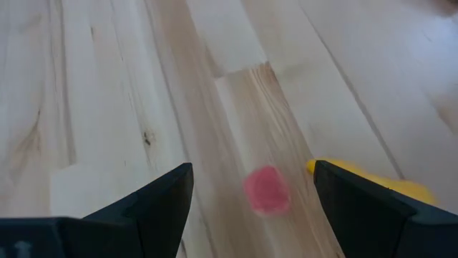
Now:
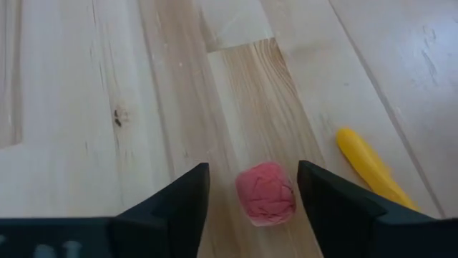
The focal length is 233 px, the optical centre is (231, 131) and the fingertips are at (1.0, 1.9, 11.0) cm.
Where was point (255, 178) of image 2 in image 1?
[257, 179]
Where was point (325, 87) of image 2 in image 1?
[313, 100]
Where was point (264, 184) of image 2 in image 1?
[264, 184]
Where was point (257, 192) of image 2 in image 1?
[259, 190]
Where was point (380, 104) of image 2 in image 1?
[360, 112]
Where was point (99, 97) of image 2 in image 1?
[130, 123]
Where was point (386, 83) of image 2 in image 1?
[365, 94]
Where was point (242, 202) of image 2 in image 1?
[249, 199]
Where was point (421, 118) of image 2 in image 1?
[396, 124]
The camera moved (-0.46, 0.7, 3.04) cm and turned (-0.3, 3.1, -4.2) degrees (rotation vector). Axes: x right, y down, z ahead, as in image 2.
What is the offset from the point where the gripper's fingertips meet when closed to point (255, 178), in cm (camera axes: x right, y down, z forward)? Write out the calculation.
Match in image 1: (257, 179)
Lens distortion: small
With the camera's turn undone = (257, 179) rotated by (0.3, -3.1, 4.2) degrees = (241, 179)
Disparity in x = 241 − 255 = -14 px
Pixels from centre = 241 − 231 = 10 px
Depth = (focal length × move right − pixels from centre × move ahead) ÷ disparity = (233 × (-0.46) − 10 × 3.04) ÷ (-14) = (-107.18 − 30.4) ÷ (-14) = -137.58 ÷ (-14) = 9.8 cm
Right of the camera = (x − centre x) × depth ÷ focal length = (255 − 231) × 9.8 ÷ 233 = 1.0 cm
Down from the camera = (y − centre y) × depth ÷ focal length = (178 − 131) × 9.8 ÷ 233 = 2.0 cm
Offset = (right, down, depth) − fingertips = (1.0, 2.0, 9.8) − (1.0, 1.9, 11.0) = (0.0, 0.1, -1.2) cm
Between the fingers? yes
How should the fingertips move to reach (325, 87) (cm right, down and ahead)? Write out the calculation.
Match in image 1: (313, 100)
Lens distortion: small
With the camera's turn undone = (313, 100) rotated by (0.3, -3.1, 4.2) degrees = (301, 105)
Disparity in x = 301 − 325 = -24 px
Pixels from centre = 301 − 231 = 70 px
Depth = (focal length × move right − pixels from centre × move ahead) ÷ disparity = (233 × (-0.46) − 70 × 3.04) ÷ (-24) = (-107.18 − 212.8) ÷ (-24) = -319.98 ÷ (-24) = 13.3 cm
Right of the camera = (x − centre x) × depth ÷ focal length = (325 − 231) × 13.3 ÷ 233 = 5.4 cm
Down from the camera = (y − centre y) × depth ÷ focal length = (87 − 131) × 13.3 ÷ 233 = -2.5 cm
Offset = (right, down, depth) − fingertips = (5.4, -2.5, 13.3) − (1.0, 1.9, 11.0) = (4.4, -4.4, 2.3) cm
Between the fingers? no
